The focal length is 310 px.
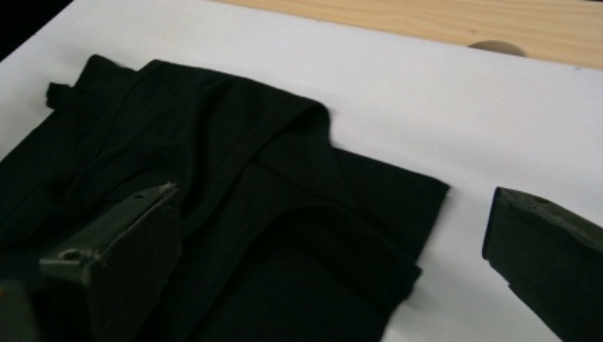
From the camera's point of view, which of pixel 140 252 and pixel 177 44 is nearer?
pixel 140 252

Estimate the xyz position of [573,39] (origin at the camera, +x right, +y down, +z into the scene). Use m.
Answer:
(0.204, -0.099, 0.229)

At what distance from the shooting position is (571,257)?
0.212ft

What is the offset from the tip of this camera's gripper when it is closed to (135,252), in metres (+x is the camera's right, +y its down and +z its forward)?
(-0.045, 0.009, -0.045)

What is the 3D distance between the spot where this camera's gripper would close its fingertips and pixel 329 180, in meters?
0.083

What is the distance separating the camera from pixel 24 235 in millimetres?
243

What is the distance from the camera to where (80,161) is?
270 mm

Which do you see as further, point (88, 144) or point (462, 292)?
point (88, 144)

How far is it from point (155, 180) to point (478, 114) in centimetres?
23.2

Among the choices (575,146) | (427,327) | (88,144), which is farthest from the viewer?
(88,144)

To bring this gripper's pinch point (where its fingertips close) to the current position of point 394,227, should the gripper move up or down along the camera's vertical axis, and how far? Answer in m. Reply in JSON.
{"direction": "down", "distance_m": 0.023}

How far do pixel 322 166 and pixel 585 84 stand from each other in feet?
0.547

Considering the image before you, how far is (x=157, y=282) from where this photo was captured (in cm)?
7.5

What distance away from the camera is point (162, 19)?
0.359m

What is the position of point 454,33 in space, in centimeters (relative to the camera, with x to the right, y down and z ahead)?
(13.2, -11.8, 26.2)

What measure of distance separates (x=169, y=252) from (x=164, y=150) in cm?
18.8

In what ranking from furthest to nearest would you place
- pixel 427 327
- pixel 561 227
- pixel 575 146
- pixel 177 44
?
pixel 177 44, pixel 575 146, pixel 427 327, pixel 561 227

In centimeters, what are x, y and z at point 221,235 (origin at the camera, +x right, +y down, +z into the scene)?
(-5.1, 4.1, 19.8)

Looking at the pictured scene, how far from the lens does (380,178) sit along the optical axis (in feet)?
0.613

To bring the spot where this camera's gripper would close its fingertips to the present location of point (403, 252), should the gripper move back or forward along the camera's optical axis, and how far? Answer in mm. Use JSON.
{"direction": "forward", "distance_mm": 52}

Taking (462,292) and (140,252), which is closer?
(140,252)

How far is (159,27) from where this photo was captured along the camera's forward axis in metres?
0.351

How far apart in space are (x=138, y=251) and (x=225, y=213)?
0.452ft

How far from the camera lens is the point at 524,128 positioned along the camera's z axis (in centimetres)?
18.3

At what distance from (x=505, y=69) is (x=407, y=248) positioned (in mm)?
142

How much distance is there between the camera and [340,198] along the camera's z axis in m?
0.187

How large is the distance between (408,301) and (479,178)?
0.080 m
